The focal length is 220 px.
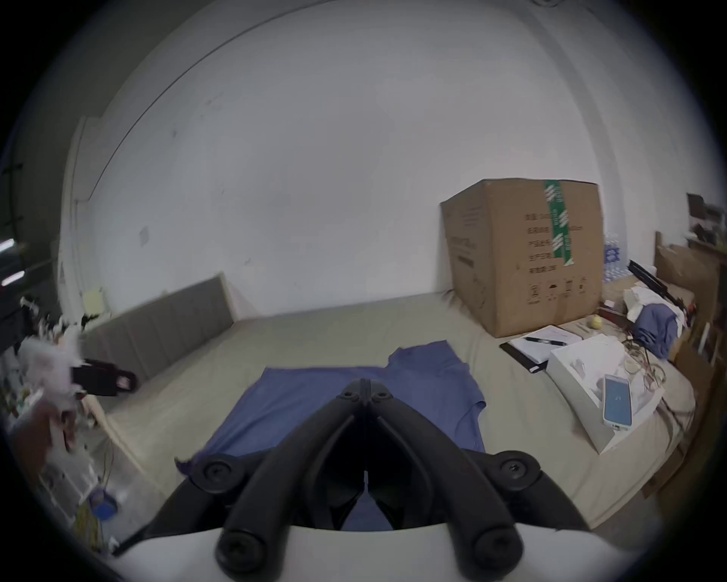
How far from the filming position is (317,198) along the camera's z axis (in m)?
1.16

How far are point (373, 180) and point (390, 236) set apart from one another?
0.33 meters

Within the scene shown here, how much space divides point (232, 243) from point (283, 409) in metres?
1.25

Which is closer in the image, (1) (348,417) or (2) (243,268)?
(1) (348,417)

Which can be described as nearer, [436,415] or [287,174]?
[436,415]

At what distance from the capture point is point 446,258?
1.16 m

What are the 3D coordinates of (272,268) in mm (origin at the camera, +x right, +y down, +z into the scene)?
(-587, -146, 1306)

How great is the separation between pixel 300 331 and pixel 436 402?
742 mm

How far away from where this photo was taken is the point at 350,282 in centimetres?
126.5

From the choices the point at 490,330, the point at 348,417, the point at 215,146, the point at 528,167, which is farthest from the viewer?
the point at 215,146

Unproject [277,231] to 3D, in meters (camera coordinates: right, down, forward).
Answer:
(-0.529, -0.373, 1.236)

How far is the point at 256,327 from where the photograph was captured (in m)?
1.17

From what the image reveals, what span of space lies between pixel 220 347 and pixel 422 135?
160.0cm

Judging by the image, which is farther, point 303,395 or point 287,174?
point 287,174

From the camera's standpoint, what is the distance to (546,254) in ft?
1.66

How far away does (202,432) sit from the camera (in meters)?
0.39

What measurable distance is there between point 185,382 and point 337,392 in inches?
26.55

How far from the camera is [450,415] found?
37.1 centimetres

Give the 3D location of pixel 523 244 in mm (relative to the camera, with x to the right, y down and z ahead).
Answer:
(477, -139, 516)

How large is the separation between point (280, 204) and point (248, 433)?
1.20m

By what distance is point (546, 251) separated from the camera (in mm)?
504

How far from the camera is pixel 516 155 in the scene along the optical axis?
0.91 m

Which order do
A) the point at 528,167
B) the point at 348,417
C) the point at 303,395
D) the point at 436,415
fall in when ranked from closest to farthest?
the point at 348,417, the point at 436,415, the point at 303,395, the point at 528,167
